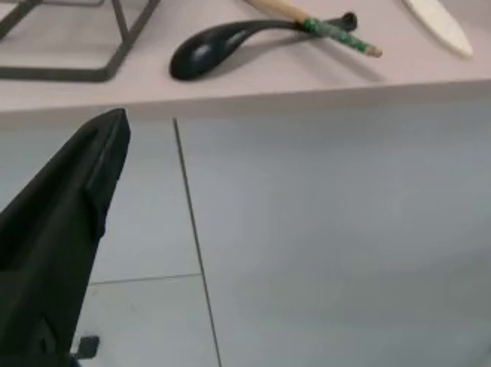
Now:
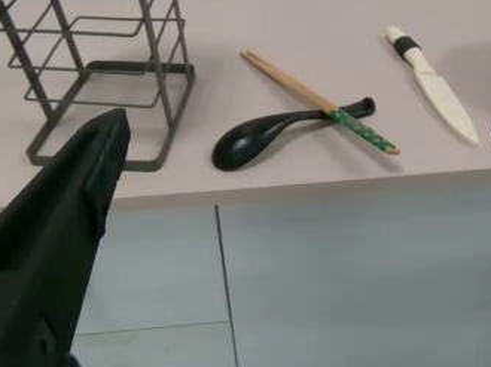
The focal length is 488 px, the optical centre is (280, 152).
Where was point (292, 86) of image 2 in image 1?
[265, 2]
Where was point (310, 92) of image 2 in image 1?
[284, 5]
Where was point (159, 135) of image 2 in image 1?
[112, 48]
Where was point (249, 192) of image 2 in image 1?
[209, 102]
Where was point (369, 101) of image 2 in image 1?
[351, 16]
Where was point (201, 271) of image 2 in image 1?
[165, 209]
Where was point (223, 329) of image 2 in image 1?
[195, 283]
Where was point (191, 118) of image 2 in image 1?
[150, 34]
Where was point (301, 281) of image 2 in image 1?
[278, 224]
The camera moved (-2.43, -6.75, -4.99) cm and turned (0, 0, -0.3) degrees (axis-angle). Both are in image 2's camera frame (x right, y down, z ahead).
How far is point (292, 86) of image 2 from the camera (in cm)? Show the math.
Match in image 1: (265, 2)
Lens distortion: small
Without the rotation = (265, 2) rotated by (0, 0, 0.3) degrees = (266, 2)
Disparity in y = 2 - 86 = -84 px
Pixels from centre = 2 - 152 = -150 px
Depth = (focal length * move down - pixels from centre * move ahead) / disparity = (488 * (-6.75) - (-150) * (-4.99)) / (-84) = (-3294 - 748.5) / (-84) = -4042.5 / (-84) = 48.1 cm
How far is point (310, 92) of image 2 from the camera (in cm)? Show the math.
Match in image 1: (284, 5)
Lens distortion: small
Without the rotation = (284, 5) rotated by (0, 0, 0.3) degrees = (285, 5)
Disparity in y = 5 - 92 = -87 px
Pixels from centre = 5 - 152 = -147 px
Depth = (focal length * move down - pixels from centre * move ahead) / disparity = (488 * (-6.75) - (-147) * (-4.99)) / (-87) = (-3294 - 733.53) / (-87) = -4027.53 / (-87) = 46.3 cm
